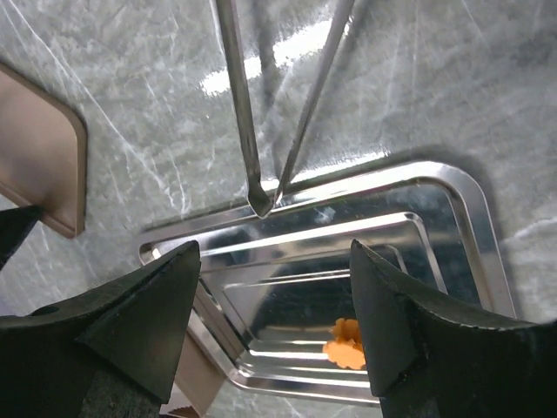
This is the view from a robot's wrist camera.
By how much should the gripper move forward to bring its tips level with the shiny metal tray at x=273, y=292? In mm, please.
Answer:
About 72mm, forward only.
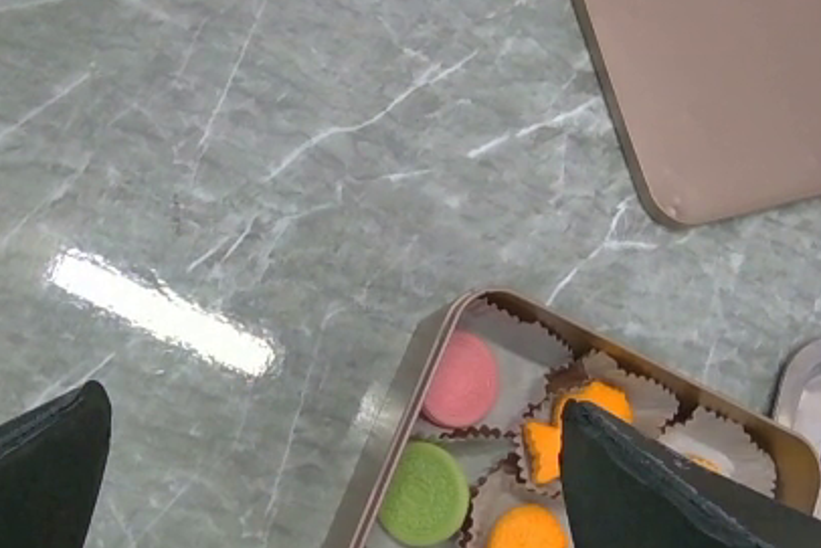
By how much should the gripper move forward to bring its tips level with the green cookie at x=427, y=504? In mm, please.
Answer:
About 72mm, forward only.
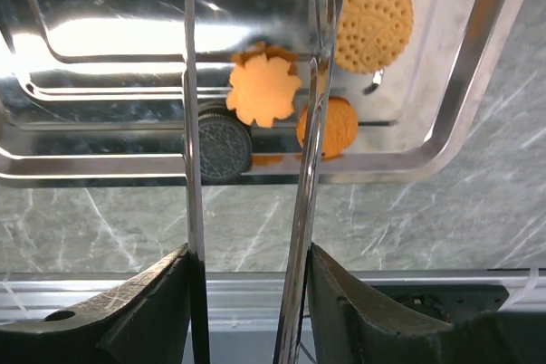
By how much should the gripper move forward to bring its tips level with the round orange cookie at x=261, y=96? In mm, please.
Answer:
About 105mm, forward only.
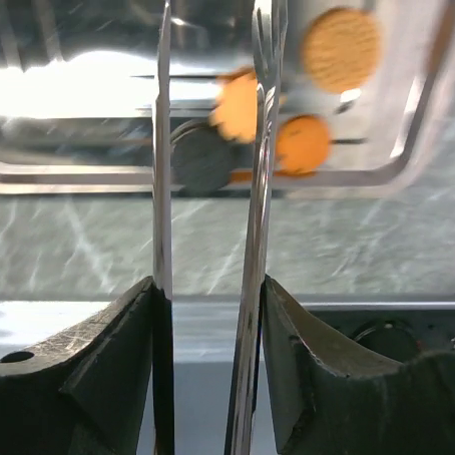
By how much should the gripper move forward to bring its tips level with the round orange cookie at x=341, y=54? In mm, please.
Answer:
About 162mm, forward only.
